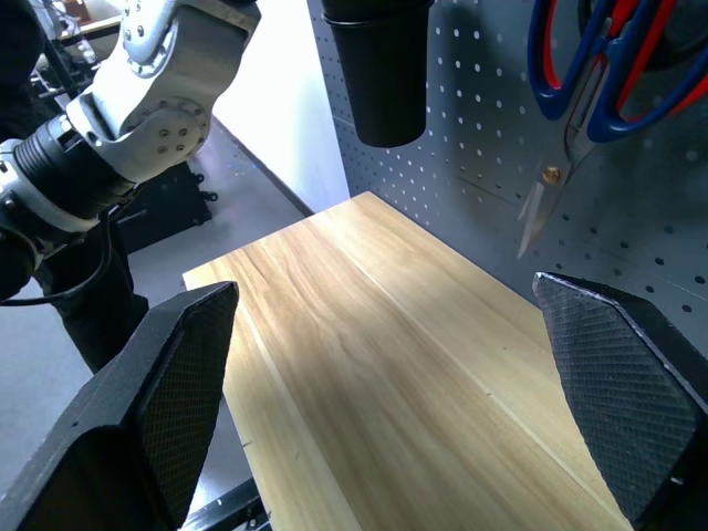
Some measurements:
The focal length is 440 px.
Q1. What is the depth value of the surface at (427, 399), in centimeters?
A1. 35.4 cm

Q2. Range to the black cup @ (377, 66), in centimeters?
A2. 30.8 cm

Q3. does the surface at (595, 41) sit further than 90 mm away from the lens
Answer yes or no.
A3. yes

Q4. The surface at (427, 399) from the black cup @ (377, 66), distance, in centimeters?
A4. 25.8 cm

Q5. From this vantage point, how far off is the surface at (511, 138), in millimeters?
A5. 343 mm

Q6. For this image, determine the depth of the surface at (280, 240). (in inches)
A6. 23.6 in

